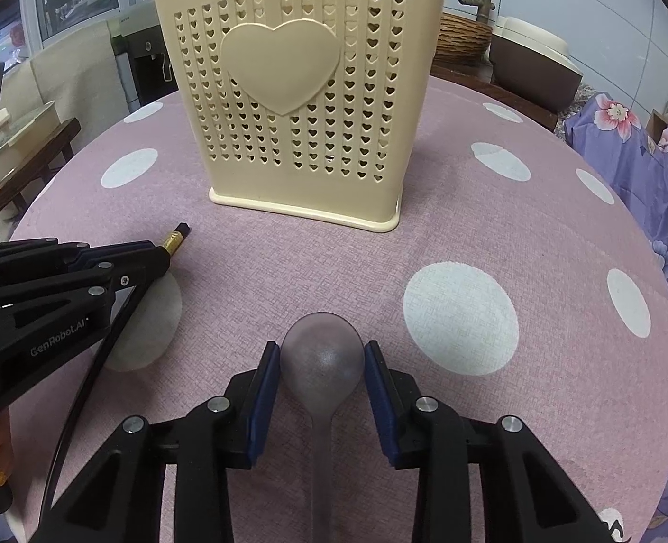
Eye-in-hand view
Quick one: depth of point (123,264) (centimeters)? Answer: 11.7 cm
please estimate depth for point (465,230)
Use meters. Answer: 0.184 m
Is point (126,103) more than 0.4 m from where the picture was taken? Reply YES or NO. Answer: YES
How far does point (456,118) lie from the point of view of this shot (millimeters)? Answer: 308 mm
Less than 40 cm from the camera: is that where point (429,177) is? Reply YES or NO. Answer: YES
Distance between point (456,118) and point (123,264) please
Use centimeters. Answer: 37.3 cm
